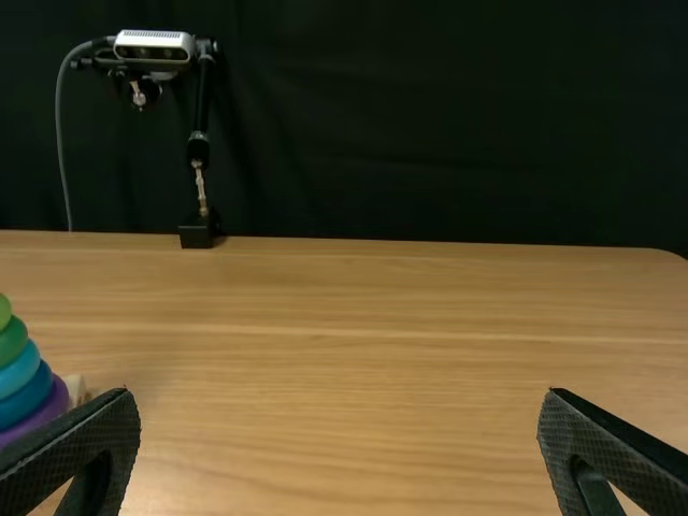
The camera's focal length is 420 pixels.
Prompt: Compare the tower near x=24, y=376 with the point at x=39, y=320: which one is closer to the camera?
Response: The tower near x=24, y=376.

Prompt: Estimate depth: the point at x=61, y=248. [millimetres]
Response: ~604 mm.

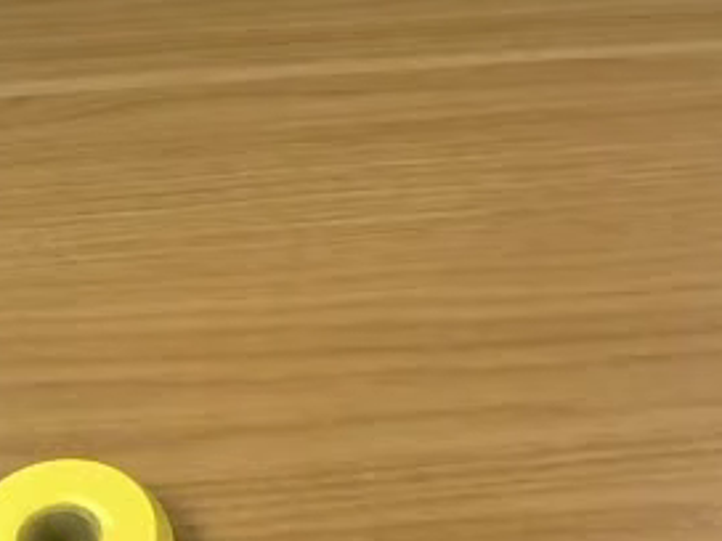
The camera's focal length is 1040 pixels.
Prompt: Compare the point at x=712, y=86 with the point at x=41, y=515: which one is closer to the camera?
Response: The point at x=41, y=515.

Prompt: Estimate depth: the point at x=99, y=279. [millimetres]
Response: ~309 mm.

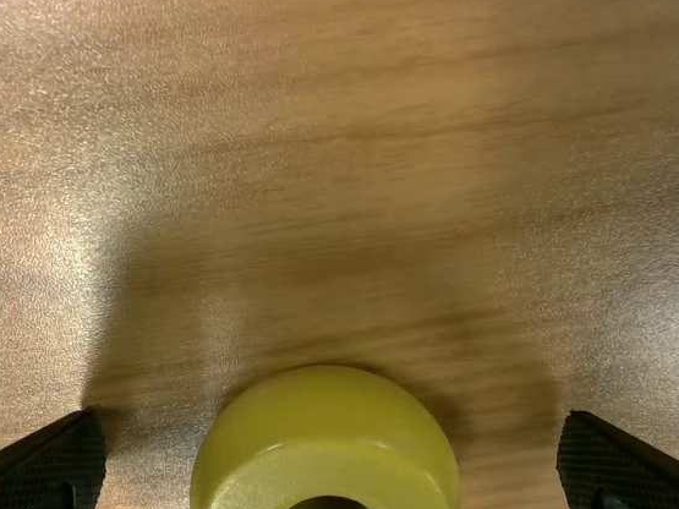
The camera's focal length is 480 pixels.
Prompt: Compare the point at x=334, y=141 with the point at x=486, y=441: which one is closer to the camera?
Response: The point at x=334, y=141.

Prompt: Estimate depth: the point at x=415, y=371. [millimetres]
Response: ~96 mm.

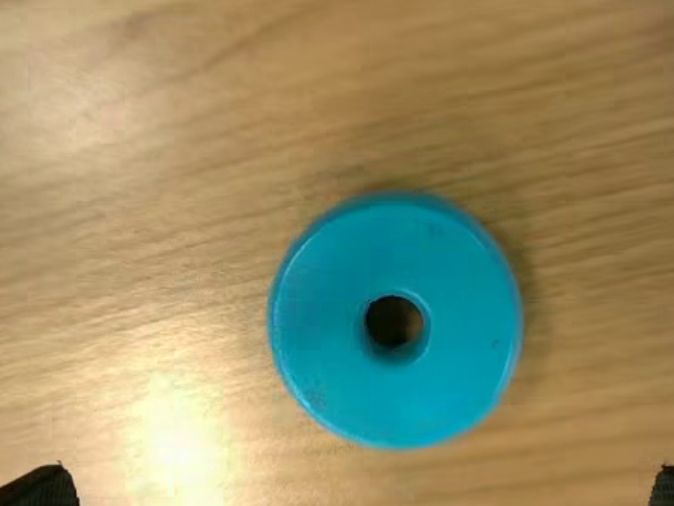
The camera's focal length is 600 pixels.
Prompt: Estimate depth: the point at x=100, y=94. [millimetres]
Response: ~166 mm.

